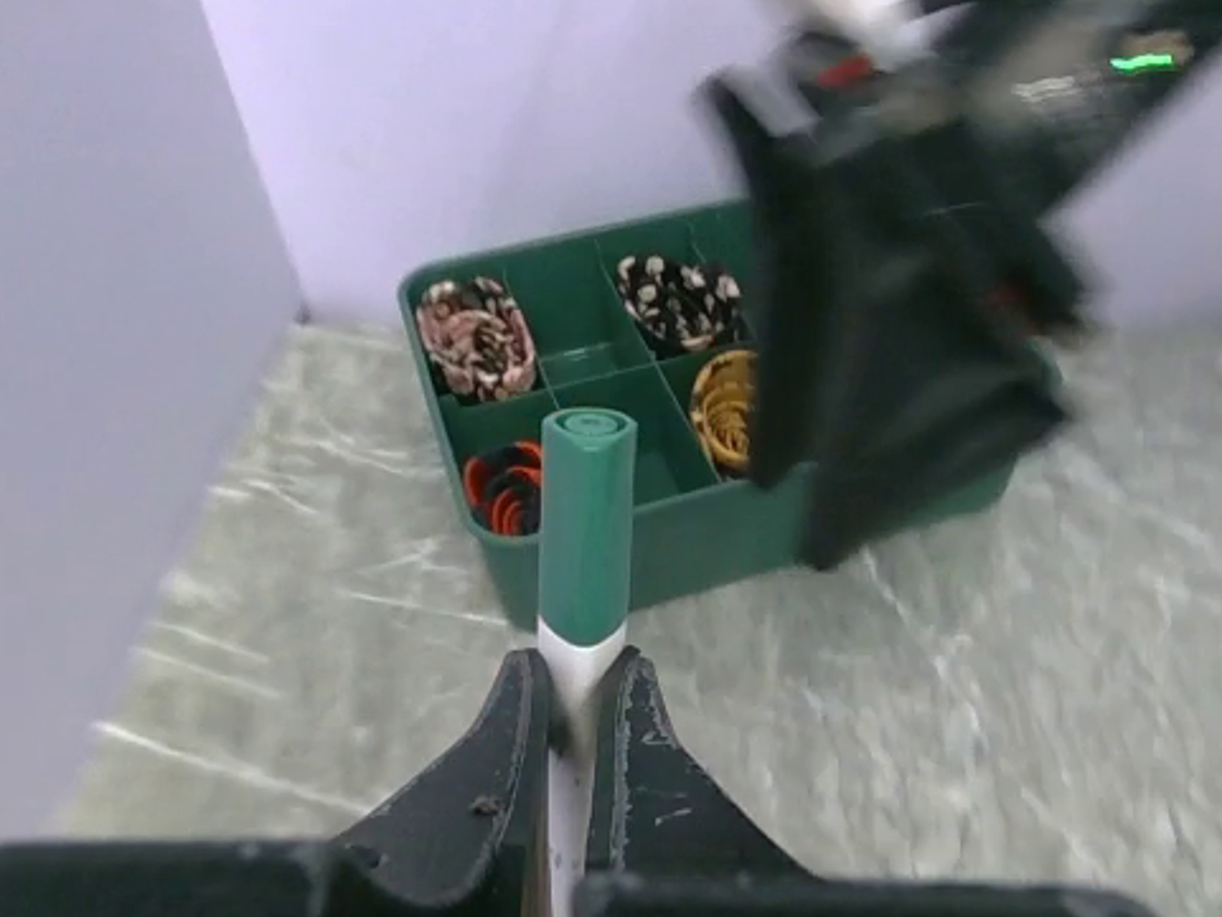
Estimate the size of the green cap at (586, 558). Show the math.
Actual span ≈ 3.1 cm
Opposite edges: (584, 646), (590, 410)
Apparent span = √((590 - 584)² + (646 - 410)²) = 236 px
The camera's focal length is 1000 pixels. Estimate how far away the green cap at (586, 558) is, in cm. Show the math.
Distance = focal length × actual span / apparent span = 1000 × 3.1 / 236 = 13.1 cm
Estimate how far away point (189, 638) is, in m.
0.52
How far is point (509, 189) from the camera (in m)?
0.65
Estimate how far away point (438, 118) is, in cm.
61.8
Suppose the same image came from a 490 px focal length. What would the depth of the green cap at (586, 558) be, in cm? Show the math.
Distance = focal length × actual span / apparent span = 490 × 3.1 / 236 = 6.4 cm
